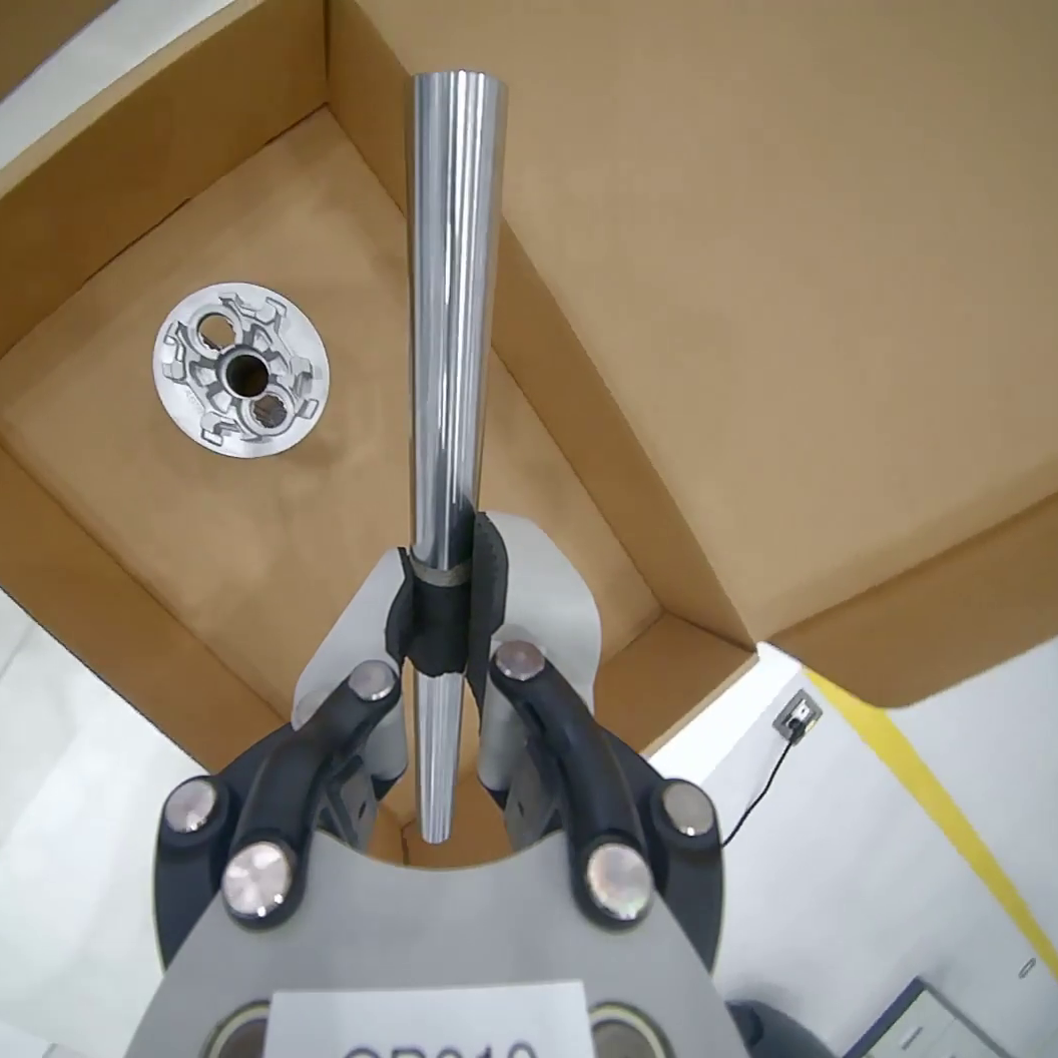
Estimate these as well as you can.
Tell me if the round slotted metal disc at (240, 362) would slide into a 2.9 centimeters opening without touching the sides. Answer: No.
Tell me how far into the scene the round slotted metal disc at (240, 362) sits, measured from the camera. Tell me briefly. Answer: 15.8 centimeters, roughly.
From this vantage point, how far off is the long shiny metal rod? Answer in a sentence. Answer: The long shiny metal rod sits about 7.2 centimeters away.
